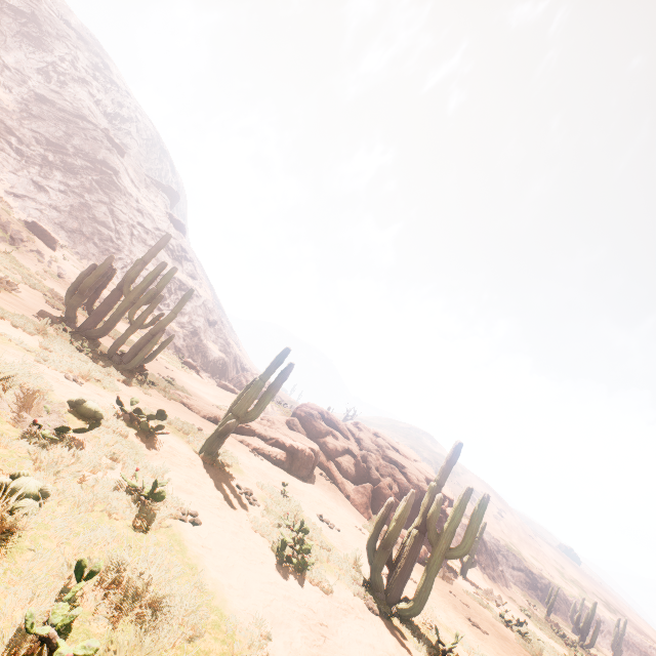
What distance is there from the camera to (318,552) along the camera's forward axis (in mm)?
6875

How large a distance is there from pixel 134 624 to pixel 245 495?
18.2 ft

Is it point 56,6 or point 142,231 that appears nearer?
point 142,231

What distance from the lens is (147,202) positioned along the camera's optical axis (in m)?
53.7

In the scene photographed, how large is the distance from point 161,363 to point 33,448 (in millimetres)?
18702

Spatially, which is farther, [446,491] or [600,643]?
[600,643]

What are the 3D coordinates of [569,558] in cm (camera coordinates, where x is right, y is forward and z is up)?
(5538, 7525, -5279)

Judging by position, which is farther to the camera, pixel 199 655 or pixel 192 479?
pixel 192 479

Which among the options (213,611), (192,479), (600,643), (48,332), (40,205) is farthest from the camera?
(600,643)

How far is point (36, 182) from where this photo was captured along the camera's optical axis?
3525 cm

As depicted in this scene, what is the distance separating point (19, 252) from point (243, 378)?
2867 cm

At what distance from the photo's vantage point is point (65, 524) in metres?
3.08

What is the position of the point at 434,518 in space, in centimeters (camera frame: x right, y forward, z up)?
(235, 728, -422)

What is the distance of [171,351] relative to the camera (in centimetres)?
2517

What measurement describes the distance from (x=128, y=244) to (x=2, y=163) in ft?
42.8

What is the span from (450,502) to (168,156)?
90.3m

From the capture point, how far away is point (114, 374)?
9.88 m

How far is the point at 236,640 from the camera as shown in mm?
3285

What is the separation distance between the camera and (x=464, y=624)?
30.8ft

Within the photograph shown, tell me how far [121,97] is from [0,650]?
9031 centimetres

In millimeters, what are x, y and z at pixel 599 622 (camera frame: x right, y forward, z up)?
(22653, 27406, -24623)

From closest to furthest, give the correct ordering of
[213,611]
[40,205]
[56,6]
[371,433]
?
[213,611], [371,433], [40,205], [56,6]

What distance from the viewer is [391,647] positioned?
532cm
